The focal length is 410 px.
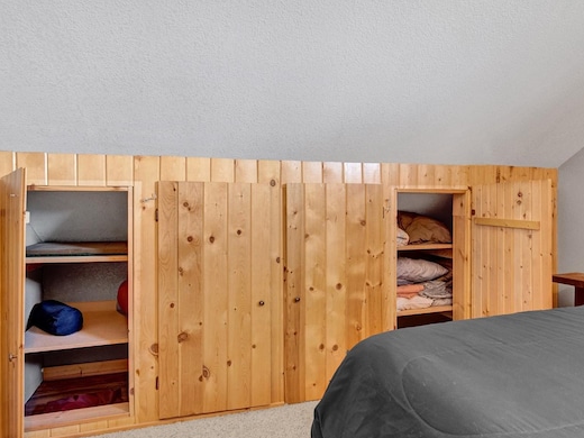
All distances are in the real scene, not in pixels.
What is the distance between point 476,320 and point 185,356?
156 cm

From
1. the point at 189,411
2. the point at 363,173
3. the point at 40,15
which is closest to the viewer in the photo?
the point at 40,15

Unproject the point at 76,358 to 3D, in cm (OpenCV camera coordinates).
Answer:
(-157, 102, 287)

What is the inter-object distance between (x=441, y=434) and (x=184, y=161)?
6.28 feet

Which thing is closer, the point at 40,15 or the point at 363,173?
the point at 40,15

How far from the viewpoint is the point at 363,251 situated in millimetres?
2629

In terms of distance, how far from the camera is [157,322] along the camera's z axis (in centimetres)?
226

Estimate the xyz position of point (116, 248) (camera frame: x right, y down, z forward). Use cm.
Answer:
(-106, 18, 241)

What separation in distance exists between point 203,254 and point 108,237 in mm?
949

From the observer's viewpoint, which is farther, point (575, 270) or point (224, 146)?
point (575, 270)

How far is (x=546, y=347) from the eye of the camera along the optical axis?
1.24 meters

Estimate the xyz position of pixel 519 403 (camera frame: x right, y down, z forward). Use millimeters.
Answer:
(508, 414, 909)

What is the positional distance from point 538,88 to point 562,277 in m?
1.19

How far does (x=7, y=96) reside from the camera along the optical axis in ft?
5.92

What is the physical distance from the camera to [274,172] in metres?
2.52

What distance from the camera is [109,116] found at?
1993mm

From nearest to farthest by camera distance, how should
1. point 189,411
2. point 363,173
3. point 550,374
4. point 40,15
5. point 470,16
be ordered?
1. point 550,374
2. point 40,15
3. point 470,16
4. point 189,411
5. point 363,173

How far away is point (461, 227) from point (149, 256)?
7.17 feet

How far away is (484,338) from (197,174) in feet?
5.58

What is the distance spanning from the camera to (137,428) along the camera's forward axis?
2.20 metres

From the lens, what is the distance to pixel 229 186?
2356mm

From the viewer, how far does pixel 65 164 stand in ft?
7.03

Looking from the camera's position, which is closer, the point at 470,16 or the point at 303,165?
the point at 470,16
